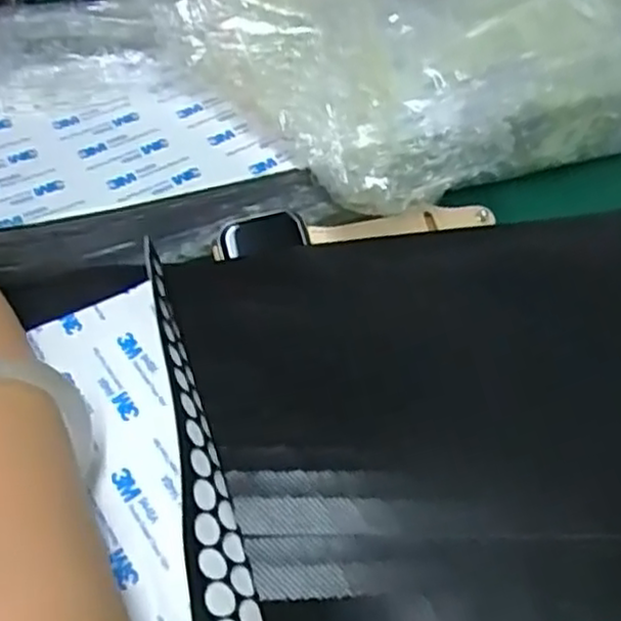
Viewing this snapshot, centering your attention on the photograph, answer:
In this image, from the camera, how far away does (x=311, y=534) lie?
0.237 meters

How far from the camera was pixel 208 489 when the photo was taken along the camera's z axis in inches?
9.20

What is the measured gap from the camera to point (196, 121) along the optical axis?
1.143ft

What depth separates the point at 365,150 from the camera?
0.312 m

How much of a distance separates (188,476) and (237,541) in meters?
0.026

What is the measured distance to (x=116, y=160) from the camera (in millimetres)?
330

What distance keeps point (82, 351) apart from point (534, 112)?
0.228 meters

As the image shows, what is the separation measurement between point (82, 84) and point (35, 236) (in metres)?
0.097

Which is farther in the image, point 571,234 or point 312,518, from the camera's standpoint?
point 571,234

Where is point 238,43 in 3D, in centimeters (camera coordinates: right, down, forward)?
(-3.4, -12.6, 34.3)

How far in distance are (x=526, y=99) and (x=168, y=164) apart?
6.55 inches

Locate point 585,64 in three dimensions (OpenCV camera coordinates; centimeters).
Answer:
(12.5, -11.2, 32.6)

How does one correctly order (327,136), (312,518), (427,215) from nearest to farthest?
1. (312,518)
2. (327,136)
3. (427,215)

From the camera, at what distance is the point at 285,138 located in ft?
1.047

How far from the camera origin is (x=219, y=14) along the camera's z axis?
1.142 ft

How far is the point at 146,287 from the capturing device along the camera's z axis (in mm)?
298

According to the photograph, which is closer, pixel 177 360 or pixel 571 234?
pixel 177 360

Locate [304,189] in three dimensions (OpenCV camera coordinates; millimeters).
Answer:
(-3, -55, 330)

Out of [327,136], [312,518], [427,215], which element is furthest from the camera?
[427,215]

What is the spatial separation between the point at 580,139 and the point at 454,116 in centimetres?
7.3

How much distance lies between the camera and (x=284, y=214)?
32.9 cm

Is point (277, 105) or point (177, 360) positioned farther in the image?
point (277, 105)

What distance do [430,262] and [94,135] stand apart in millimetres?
168
